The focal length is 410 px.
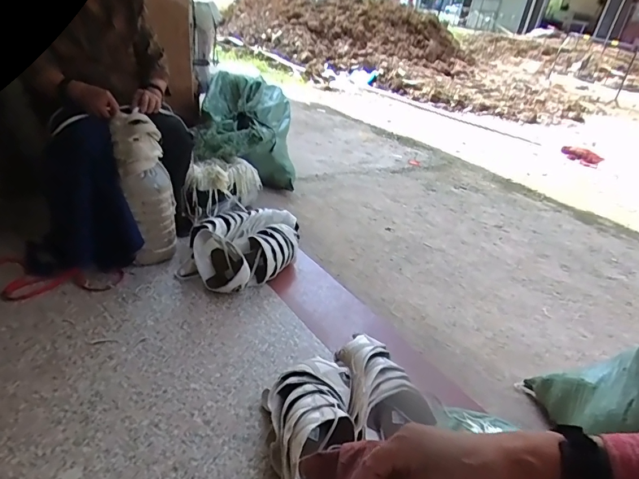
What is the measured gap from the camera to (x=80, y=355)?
1046 millimetres

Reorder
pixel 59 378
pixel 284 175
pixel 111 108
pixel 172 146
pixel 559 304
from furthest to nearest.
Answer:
1. pixel 284 175
2. pixel 559 304
3. pixel 172 146
4. pixel 111 108
5. pixel 59 378

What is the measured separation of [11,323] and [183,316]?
453 mm

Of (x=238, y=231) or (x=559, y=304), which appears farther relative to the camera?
(x=559, y=304)

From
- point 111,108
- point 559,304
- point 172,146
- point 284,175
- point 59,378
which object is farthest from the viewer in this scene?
point 284,175

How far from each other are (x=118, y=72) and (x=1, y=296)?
821mm

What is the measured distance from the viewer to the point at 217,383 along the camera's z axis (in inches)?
40.00

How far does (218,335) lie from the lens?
1153 mm

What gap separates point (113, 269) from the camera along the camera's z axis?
136.1 cm

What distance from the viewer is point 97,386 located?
0.97 m

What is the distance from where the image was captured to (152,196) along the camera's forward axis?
4.307ft

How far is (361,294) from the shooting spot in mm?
1403

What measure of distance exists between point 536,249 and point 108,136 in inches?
79.40

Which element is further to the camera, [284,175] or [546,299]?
[284,175]

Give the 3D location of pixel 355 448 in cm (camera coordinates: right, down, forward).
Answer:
(4.4, 25.3, 49.7)

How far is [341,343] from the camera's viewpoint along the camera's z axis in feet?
3.92

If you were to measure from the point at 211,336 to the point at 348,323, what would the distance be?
0.40 m

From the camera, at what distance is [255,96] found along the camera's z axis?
235.4 cm

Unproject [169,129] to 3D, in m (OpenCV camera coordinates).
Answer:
(-0.521, -0.381, 1.423)

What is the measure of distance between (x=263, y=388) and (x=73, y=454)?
40.8 cm

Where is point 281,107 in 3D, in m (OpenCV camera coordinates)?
(-0.219, -0.762, 2.370)

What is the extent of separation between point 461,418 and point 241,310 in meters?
0.67

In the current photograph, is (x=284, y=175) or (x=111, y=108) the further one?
(x=284, y=175)
